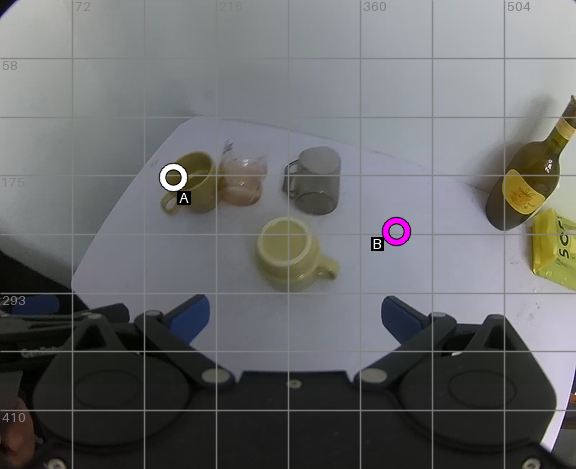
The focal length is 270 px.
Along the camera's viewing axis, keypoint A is 15.6 in out.
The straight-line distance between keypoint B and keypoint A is 14.3 in.
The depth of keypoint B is 15.2 in.
